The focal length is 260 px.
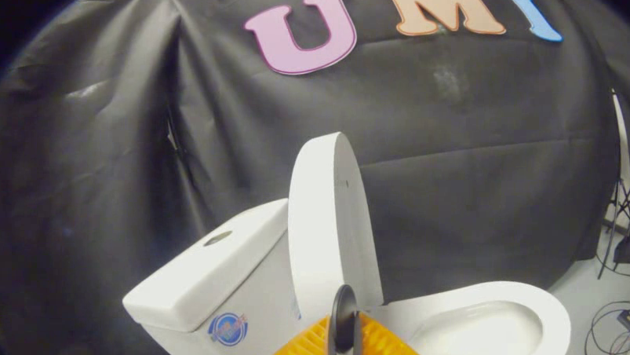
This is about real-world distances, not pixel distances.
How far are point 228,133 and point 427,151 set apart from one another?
0.57 m

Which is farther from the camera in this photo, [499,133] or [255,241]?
[499,133]

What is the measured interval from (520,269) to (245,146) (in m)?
1.03

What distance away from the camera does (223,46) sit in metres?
0.72

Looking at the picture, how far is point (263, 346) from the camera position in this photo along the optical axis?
0.23m

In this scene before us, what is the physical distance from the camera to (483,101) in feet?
1.92

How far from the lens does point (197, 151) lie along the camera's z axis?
2.101 ft

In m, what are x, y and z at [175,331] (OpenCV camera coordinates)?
(-0.129, 0.142, 0.160)

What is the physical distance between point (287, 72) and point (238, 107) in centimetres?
18.6

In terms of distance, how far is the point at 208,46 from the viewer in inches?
28.28

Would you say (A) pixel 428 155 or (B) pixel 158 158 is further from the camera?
(A) pixel 428 155

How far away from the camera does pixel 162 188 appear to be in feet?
1.78

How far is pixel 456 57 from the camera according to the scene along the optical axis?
580 mm

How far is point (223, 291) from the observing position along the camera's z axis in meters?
0.21

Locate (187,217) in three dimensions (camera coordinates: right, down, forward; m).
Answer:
(-0.315, 0.099, 0.569)

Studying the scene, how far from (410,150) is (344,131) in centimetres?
19.0

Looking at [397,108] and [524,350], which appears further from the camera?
[397,108]

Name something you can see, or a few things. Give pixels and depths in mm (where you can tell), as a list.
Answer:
- bare bowl (479, 337): 354 mm
- tank (205, 278): 198 mm
- seat ring (546, 321)
